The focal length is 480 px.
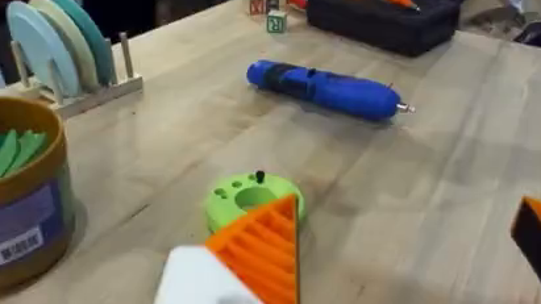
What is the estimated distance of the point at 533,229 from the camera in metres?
0.173

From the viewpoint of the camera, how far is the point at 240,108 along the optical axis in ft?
2.021

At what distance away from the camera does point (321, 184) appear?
48.0 centimetres

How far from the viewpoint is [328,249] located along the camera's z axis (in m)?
0.403

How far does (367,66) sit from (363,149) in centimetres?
25.2

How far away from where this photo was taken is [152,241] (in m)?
0.406

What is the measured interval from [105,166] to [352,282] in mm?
279

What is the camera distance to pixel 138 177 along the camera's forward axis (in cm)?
48.5

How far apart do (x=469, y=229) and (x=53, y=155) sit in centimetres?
35.1

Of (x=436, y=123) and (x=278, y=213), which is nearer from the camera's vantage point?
(x=278, y=213)

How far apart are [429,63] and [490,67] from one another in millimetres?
98

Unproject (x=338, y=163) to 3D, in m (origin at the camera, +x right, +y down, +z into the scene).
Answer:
(0.074, 0.013, 0.514)

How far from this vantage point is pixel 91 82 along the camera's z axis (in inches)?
23.30

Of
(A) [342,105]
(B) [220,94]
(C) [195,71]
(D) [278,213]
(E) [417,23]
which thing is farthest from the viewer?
(E) [417,23]

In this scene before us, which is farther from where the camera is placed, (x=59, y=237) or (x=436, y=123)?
(x=436, y=123)

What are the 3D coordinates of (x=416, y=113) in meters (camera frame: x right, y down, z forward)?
(0.190, -0.049, 0.618)

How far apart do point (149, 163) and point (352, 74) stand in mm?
352

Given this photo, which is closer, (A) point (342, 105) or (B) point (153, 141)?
(B) point (153, 141)

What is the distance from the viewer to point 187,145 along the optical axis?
0.536 metres

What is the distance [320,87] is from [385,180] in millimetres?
167

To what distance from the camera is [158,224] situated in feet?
1.392

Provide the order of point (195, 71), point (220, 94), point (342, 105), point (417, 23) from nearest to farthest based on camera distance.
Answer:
1. point (342, 105)
2. point (220, 94)
3. point (195, 71)
4. point (417, 23)

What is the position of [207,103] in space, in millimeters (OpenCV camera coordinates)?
(-80, -62, 624)
